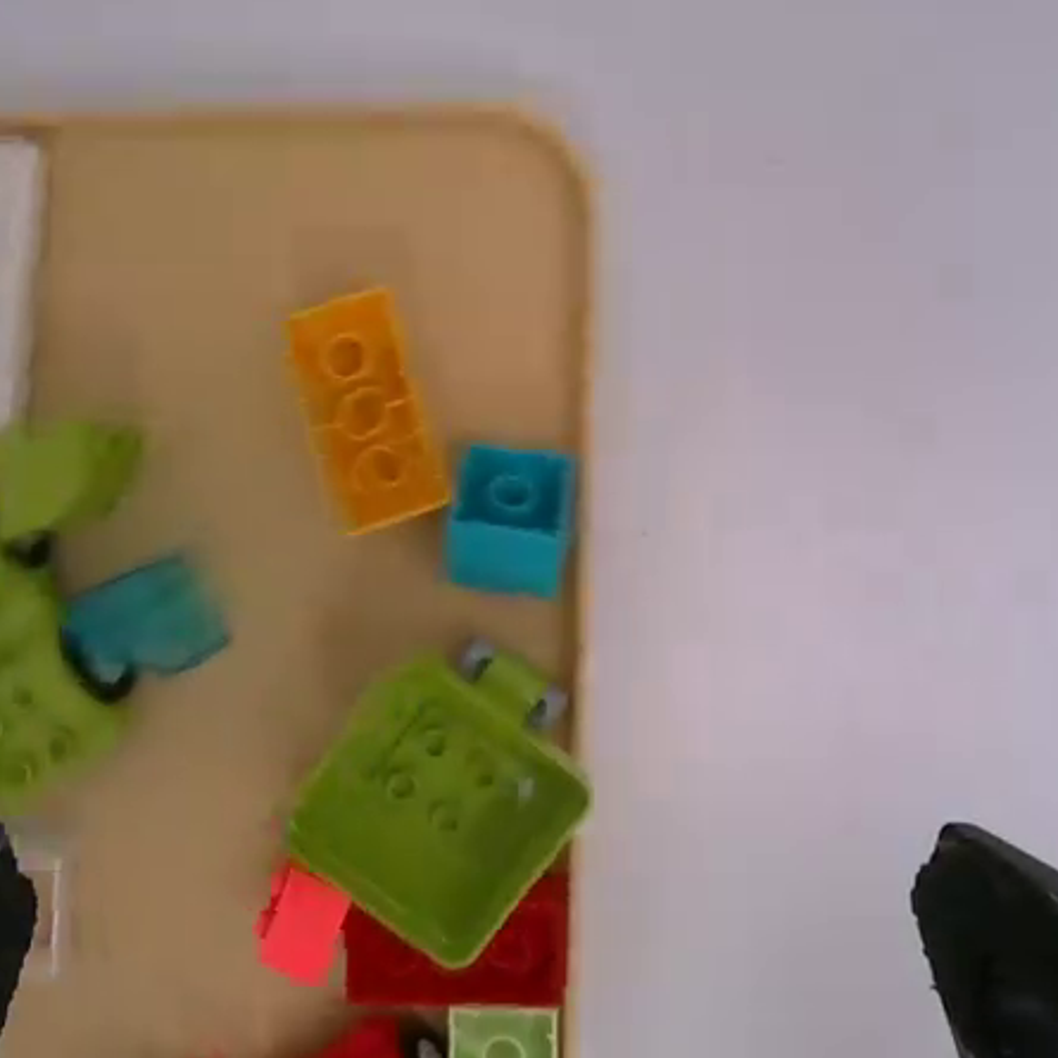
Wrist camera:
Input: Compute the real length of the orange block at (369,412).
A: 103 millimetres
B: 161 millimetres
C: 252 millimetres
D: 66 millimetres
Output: D: 66 millimetres
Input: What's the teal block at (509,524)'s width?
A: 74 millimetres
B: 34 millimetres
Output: B: 34 millimetres
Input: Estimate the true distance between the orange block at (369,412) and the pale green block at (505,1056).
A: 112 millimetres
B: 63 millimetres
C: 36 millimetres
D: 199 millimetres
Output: D: 199 millimetres
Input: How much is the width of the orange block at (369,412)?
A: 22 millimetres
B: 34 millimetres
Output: B: 34 millimetres
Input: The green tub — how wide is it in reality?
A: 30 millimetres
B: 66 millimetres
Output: B: 66 millimetres
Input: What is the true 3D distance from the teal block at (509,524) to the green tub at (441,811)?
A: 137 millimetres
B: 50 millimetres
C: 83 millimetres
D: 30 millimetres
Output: C: 83 millimetres
